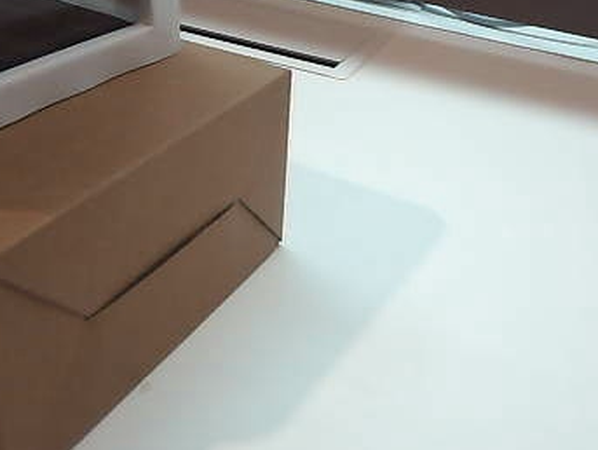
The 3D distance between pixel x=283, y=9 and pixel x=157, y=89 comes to 390 mm.
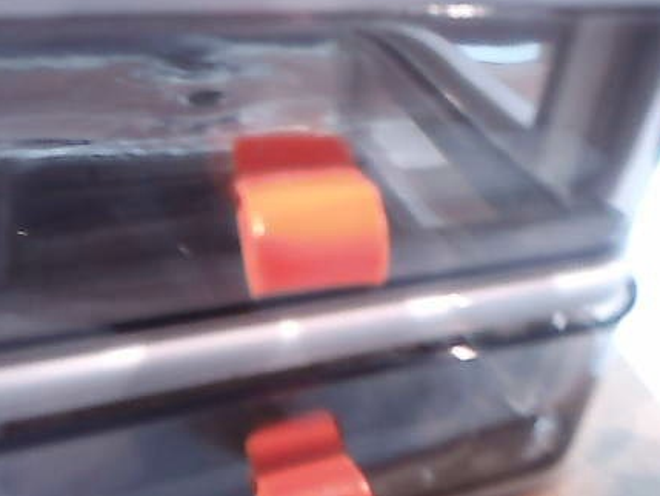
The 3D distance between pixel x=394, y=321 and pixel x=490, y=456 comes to 55 mm.
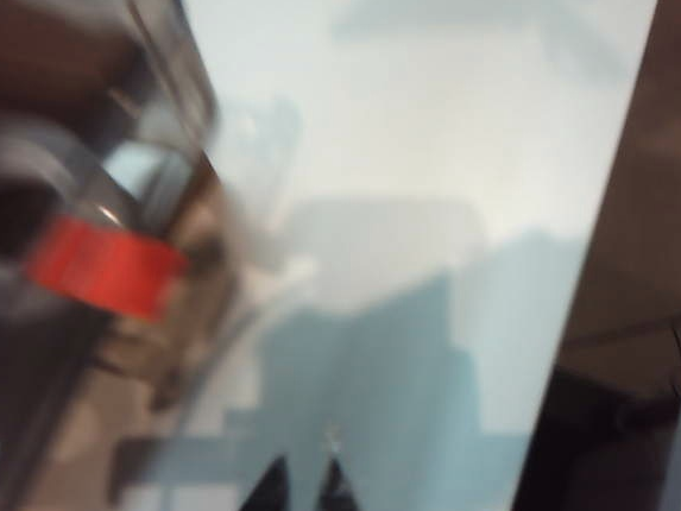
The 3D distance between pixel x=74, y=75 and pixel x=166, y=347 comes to 108 mm.
